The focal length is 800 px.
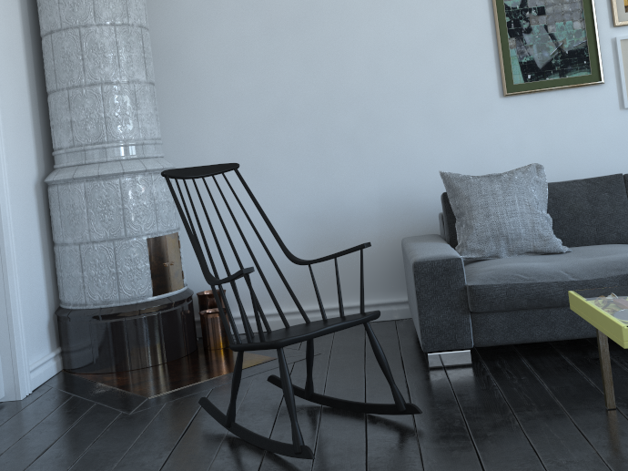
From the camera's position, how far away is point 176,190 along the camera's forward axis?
14.8 feet

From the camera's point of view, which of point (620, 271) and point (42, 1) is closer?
point (620, 271)

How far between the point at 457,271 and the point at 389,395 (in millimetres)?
636

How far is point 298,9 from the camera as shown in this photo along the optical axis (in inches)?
183

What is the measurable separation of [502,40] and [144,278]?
242 centimetres

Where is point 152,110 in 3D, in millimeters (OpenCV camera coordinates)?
(-895, -689, 4360)

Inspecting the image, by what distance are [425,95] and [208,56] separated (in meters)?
1.30

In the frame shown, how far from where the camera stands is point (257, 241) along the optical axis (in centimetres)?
480

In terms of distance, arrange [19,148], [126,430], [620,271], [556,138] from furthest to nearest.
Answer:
[556,138], [19,148], [620,271], [126,430]

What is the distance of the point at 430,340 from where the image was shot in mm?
3619

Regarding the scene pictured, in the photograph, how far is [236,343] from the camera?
3.00 meters

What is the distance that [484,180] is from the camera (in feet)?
13.5

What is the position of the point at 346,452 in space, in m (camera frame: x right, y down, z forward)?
(0.10, 0.71, 2.76)

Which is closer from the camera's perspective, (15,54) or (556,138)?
(15,54)

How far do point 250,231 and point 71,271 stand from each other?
109 cm

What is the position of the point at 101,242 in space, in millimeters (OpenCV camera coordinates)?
(-1109, 38, 4160)

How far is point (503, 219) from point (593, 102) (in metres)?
1.13

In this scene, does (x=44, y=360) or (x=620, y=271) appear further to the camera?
(x=44, y=360)

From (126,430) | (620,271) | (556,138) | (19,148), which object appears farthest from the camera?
(556,138)

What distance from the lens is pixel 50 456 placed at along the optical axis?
300 cm

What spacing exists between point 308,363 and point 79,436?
94 cm

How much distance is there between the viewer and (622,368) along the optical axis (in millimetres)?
3360

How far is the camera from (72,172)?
163 inches
